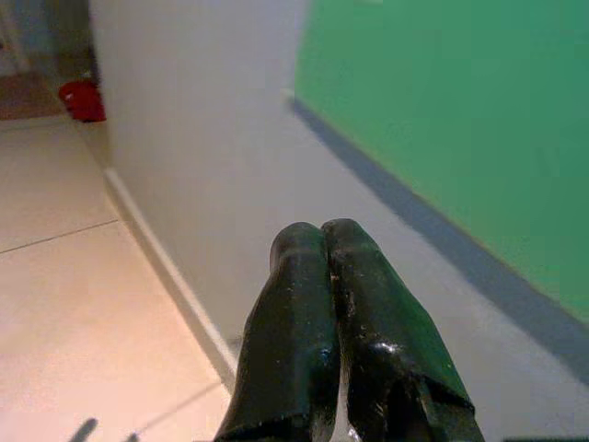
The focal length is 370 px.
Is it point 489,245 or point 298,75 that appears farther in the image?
point 298,75

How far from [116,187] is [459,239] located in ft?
3.444

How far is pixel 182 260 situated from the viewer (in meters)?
0.858

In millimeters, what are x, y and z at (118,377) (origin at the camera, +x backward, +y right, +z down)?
(-774, -368, 335)

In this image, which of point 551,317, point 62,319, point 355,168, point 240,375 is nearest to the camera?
point 240,375

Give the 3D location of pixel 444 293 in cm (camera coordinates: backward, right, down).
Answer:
(-29.0, 11.8, 6.0)

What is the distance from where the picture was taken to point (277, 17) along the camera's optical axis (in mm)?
371

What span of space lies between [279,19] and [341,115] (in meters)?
0.127

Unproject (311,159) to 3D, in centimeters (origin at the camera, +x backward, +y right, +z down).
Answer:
(-38.3, 1.8, -5.9)

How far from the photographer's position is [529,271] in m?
0.230

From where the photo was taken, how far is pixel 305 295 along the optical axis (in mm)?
64

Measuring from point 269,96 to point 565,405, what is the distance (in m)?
0.371

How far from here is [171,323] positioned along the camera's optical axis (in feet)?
2.832

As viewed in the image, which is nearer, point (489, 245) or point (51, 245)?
point (489, 245)

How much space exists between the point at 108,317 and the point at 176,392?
0.776ft

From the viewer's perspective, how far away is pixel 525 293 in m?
0.237

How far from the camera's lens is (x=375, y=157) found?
0.312 m

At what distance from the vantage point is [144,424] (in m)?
0.732

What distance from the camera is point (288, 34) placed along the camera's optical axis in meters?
0.364

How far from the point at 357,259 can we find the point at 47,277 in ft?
3.305

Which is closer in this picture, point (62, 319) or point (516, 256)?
point (516, 256)

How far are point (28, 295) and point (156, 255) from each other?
0.288 m

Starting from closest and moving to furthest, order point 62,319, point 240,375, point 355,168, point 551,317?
point 240,375
point 551,317
point 355,168
point 62,319
